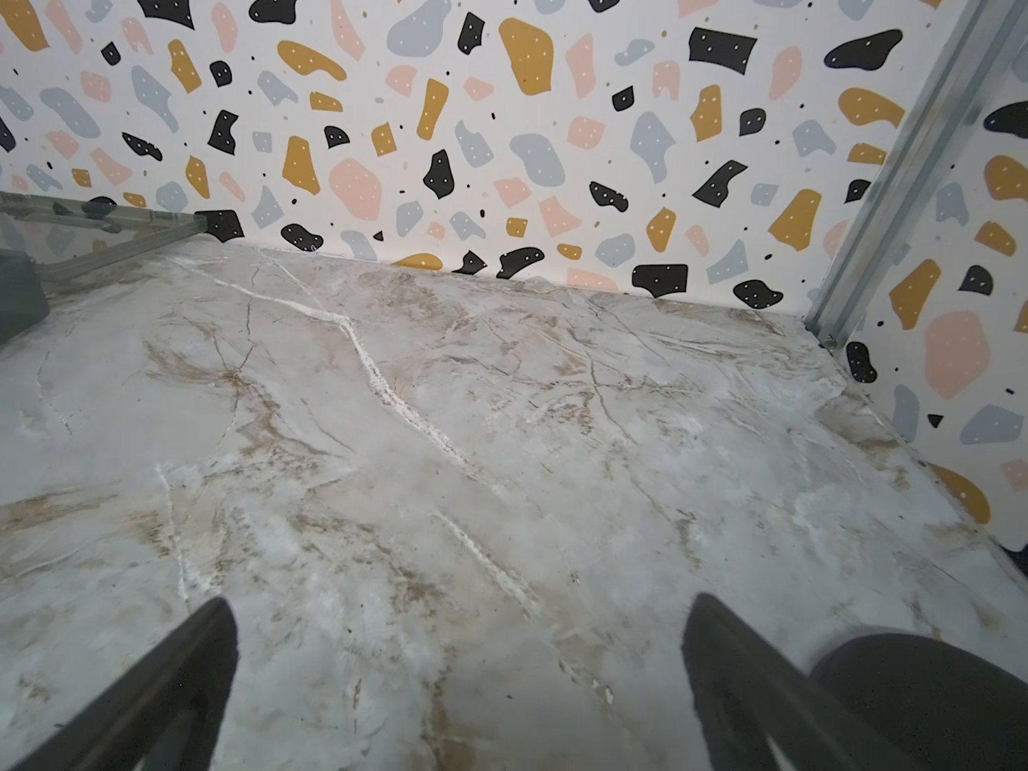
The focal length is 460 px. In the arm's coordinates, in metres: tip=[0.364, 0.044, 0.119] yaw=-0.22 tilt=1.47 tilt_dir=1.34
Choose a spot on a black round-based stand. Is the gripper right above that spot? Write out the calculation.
Black round-based stand: pixel (952, 696)
Where the gripper would land: below the picture
Gap right in the picture ≈ 0.199 m
Gap up in the picture ≈ 0.028 m
Picture right, in the arm's axes = (cos(yaw), sin(yaw)) = (cos(-0.22), sin(-0.22)) = (0.976, -0.218)
Picture up, in the arm's axes = (-sin(yaw), cos(yaw)) = (0.218, 0.976)
Move = gap right × picture right + gap up × picture up = 0.199 × (0.976, -0.218) + 0.028 × (0.218, 0.976) = (0.200, -0.016) m
Goal = tip + move = (0.364, 0.044) + (0.200, -0.016) = (0.564, 0.028) m
Distance to move = √(0.200² + (-0.016)²) = 0.201 m
Lined up (within 0.02 m)? 0.201 ≥ 0.02, so no
